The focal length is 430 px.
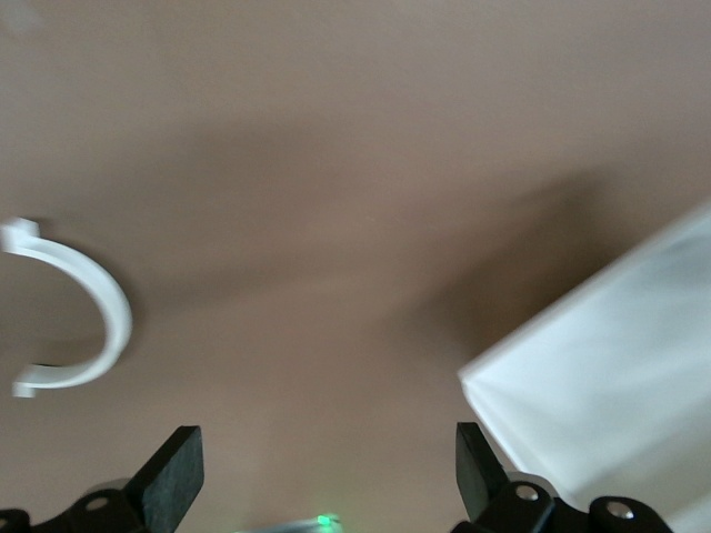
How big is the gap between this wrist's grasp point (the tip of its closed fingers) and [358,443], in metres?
0.419

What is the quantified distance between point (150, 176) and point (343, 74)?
192mm

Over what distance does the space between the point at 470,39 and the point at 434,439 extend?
45.9 centimetres

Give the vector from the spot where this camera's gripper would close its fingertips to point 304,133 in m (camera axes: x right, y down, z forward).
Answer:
(-0.037, -0.183, 0.213)

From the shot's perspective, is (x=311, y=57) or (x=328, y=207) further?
(x=328, y=207)

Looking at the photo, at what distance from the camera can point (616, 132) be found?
0.396 meters

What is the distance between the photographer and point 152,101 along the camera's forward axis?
1.166 ft

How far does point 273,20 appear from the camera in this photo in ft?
1.104

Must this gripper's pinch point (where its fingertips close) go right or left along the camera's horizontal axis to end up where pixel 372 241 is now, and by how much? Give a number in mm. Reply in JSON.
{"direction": "right", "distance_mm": 24}

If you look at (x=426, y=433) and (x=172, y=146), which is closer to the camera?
(x=172, y=146)

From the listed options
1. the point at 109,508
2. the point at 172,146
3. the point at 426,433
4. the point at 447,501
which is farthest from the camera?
the point at 447,501

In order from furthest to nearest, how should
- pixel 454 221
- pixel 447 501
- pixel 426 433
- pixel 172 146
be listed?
pixel 447 501 → pixel 426 433 → pixel 454 221 → pixel 172 146

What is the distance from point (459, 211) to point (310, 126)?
0.533 feet

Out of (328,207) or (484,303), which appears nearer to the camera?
(328,207)

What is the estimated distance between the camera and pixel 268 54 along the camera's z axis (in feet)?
1.138

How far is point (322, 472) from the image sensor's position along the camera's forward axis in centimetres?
57.0

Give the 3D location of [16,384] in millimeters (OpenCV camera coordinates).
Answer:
(-378, 125, 470)

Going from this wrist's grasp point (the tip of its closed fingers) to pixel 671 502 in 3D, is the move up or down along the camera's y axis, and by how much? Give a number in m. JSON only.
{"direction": "down", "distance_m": 0.127}

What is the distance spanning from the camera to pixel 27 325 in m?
0.440

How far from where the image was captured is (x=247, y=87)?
0.356m

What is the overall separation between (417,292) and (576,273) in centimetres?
17.3

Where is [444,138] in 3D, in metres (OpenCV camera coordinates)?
(0.078, -0.120, 0.388)

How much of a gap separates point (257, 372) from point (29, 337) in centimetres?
23.8

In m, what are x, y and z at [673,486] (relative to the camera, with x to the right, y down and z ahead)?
(0.264, 0.181, 0.359)

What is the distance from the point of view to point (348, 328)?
0.471m

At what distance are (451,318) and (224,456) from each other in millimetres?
335

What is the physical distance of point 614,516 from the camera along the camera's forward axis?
9.3 cm
